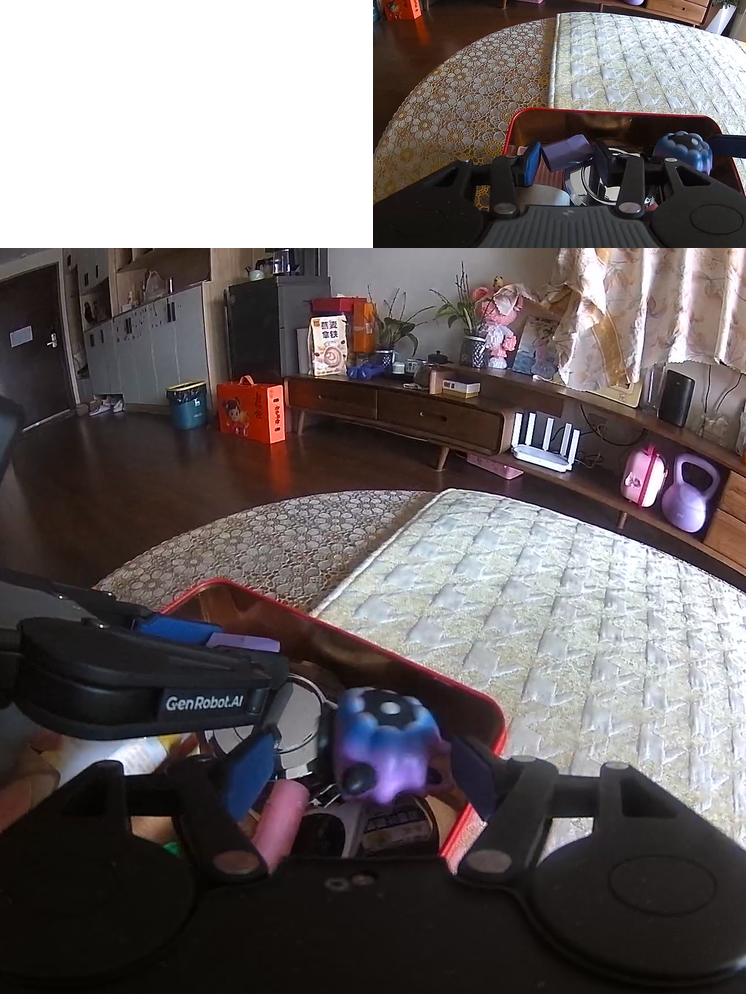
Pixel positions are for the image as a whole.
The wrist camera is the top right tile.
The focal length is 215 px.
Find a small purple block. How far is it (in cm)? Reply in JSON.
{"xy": [567, 156], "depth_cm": 13.8}
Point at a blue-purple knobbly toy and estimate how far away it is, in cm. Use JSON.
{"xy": [684, 150], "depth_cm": 12.3}
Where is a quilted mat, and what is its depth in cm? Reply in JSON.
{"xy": [654, 67], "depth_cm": 31.9}
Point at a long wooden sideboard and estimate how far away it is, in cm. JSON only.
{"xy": [626, 4], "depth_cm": 141.5}
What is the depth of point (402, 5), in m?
1.38
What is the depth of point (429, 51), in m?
1.16
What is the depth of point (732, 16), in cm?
134.7
